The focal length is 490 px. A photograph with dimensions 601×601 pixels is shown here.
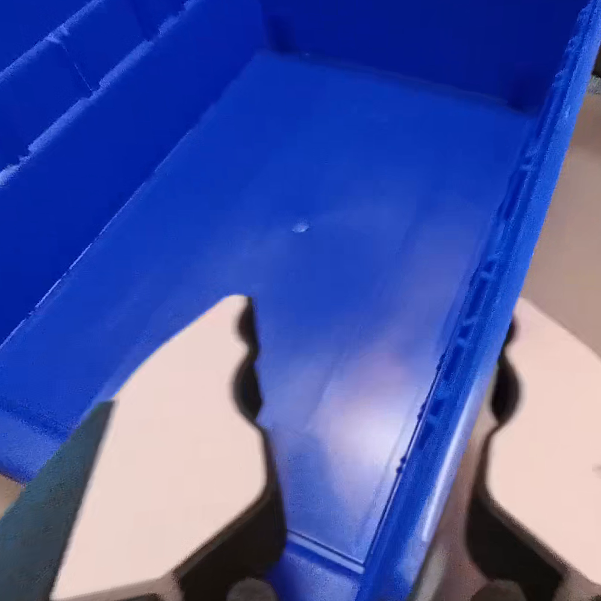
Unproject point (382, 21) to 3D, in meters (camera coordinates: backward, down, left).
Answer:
(-0.286, -0.160, -0.051)

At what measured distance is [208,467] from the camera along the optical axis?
3.09 inches

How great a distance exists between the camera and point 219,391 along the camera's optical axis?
9.4 cm

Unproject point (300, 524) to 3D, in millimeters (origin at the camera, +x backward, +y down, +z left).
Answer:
(-177, 83, -2)

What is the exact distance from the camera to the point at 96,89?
0.247 metres

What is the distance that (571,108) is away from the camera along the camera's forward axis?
5.09 inches

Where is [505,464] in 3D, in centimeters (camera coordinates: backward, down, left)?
(-7.2, 2.6, -3.3)

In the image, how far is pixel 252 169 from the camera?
0.278m

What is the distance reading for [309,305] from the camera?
8.91 inches

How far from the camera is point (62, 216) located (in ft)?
0.814

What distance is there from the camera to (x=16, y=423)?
16.1cm

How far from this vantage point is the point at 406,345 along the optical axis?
0.681 ft
